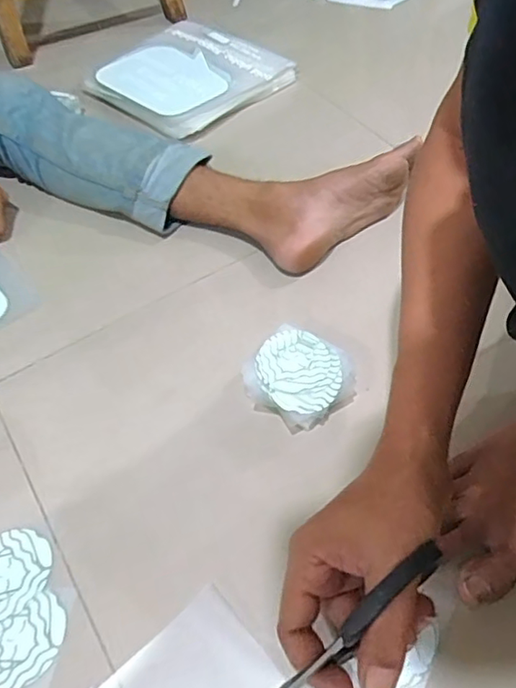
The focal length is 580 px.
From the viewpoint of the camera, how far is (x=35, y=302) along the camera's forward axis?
2.253 feet

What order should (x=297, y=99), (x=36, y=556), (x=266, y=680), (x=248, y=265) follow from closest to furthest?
1. (x=266, y=680)
2. (x=36, y=556)
3. (x=248, y=265)
4. (x=297, y=99)

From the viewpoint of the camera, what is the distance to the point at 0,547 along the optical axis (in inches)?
20.73

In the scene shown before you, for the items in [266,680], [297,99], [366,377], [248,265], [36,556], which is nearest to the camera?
[266,680]

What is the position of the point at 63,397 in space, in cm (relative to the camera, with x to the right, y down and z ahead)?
(-18.8, 5.0, 60.6)

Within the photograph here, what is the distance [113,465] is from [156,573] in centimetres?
10.8

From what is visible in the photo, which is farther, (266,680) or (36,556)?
(36,556)

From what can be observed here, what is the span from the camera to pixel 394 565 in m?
0.312

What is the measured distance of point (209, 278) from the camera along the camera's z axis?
68.7 cm

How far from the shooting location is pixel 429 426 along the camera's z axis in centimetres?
35.7

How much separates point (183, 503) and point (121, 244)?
0.354 m

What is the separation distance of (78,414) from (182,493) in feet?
0.447

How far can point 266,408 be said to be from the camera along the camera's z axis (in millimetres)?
573

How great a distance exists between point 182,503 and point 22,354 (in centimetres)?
24.4

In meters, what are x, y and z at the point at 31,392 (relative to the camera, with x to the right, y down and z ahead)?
(-0.221, 0.045, 0.613)

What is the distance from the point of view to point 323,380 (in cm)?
55.5

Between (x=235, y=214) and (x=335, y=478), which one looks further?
(x=235, y=214)

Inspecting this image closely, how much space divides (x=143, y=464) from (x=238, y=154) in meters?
0.496

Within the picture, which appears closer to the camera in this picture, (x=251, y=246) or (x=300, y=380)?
(x=300, y=380)

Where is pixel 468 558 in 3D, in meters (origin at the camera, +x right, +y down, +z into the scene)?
(0.170, 0.171, 0.458)

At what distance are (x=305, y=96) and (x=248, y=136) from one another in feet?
0.456

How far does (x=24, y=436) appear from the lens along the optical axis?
0.587 meters

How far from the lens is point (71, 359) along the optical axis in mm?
635
